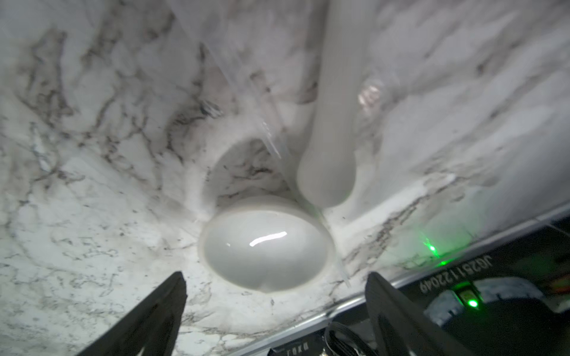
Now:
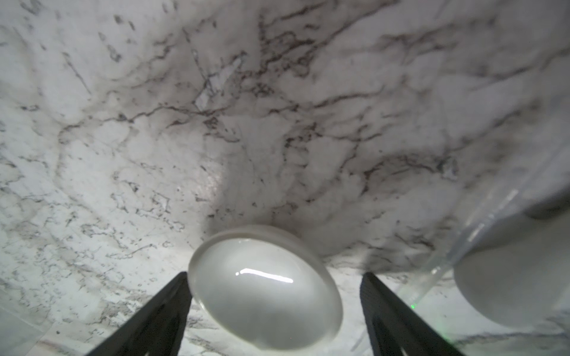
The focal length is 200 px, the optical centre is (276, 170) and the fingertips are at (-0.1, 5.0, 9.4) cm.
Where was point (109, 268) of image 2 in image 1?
[110, 304]
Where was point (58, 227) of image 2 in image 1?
[60, 291]
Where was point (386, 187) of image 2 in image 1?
[189, 148]
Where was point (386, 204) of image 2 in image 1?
[203, 159]
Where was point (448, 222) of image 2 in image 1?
[255, 145]
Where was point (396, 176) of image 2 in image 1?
[187, 136]
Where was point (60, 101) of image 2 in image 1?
out of view
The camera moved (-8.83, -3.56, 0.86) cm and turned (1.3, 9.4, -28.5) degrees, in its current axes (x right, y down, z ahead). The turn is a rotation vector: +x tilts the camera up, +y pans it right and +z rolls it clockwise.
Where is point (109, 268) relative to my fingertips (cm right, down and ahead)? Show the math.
Match in image 1: (110, 304)
Lens distortion: small
Without the rotation = (110, 304) rotated by (-1.3, -9.4, 28.5) degrees = (-16, 213)
Shift in x = -16 - 109 = -125 px
Pixels from centre = -16 - 276 = -292 px
Depth = (focal length · move right - pixels from centre · move ahead) / shift = (200 · (-8.83) - (-292) · 0.86) / (-125) = (-1766 - (-251.12)) / (-125) = -1514.88 / (-125) = 12.1 cm
Right of the camera ≈ -10.1 cm
Down from the camera ≈ 5.6 cm
From the fingertips = (right, down, depth) - fingertips = (-10.1, 5.6, 12.1) - (-0.1, 5.0, 9.4) = (-10.0, 0.6, 2.7) cm
Between the fingers? no
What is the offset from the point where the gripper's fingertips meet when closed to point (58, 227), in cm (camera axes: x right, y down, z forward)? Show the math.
Match in image 1: (60, 291)
Lens distortion: small
Without the rotation = (60, 291) rotated by (-1.3, -9.4, 28.5) degrees = (-76, 170)
Shift in x = -76 - 58 = -134 px
Pixels from centre = -76 - 276 = -352 px
Depth = (focal length · move right - pixels from centre · move ahead) / shift = (200 · (-8.83) - (-352) · 0.86) / (-134) = (-1766 - (-302.72)) / (-134) = -1463.28 / (-134) = 10.9 cm
Right of the camera ≈ -11.9 cm
Down from the camera ≈ 2.9 cm
From the fingertips = (right, down, depth) - fingertips = (-11.9, 2.9, 10.9) - (-0.1, 5.0, 9.4) = (-11.8, -2.1, 1.5) cm
Between the fingers? no
